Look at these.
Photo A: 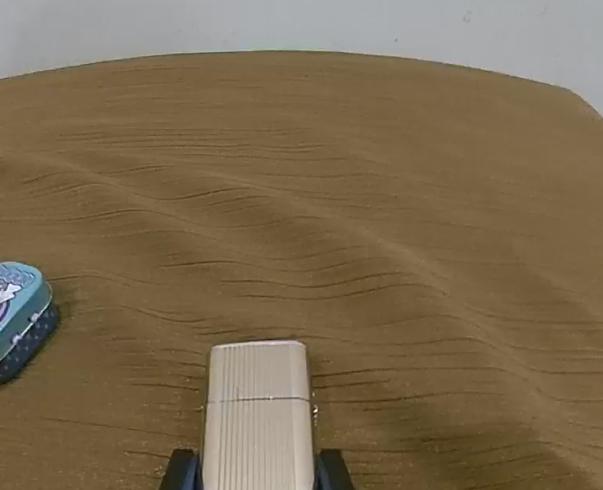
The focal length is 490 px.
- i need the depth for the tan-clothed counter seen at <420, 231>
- about 193mm
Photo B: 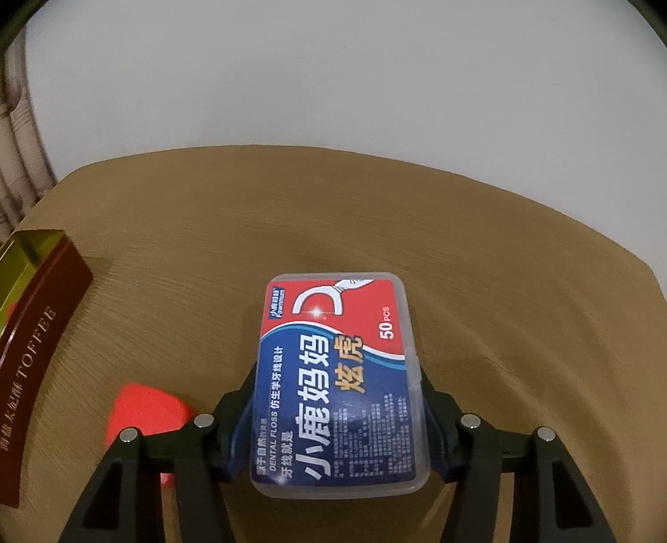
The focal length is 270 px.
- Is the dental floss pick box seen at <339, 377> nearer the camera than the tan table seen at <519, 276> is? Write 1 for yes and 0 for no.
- 1
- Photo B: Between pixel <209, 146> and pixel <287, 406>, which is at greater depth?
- pixel <209, 146>
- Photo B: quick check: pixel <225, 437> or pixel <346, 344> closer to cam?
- pixel <225, 437>
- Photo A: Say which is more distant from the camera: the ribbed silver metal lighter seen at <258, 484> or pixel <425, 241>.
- pixel <425, 241>
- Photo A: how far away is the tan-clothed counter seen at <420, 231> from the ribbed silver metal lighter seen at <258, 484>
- about 127mm
